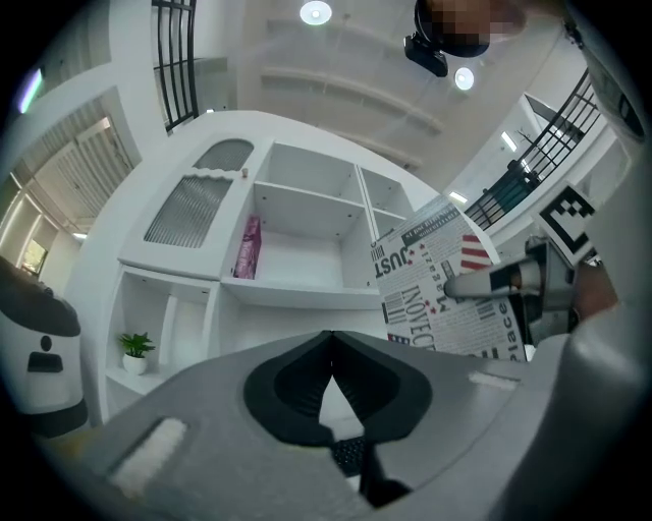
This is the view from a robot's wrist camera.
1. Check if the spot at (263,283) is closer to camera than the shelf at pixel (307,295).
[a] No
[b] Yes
b
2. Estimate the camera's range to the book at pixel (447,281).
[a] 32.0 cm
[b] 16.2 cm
b
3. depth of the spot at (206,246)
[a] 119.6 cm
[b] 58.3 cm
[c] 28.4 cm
c
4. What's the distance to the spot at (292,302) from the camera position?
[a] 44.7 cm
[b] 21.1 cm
a
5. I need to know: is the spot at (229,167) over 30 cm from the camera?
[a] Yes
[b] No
a
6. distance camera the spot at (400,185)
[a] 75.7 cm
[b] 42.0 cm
a
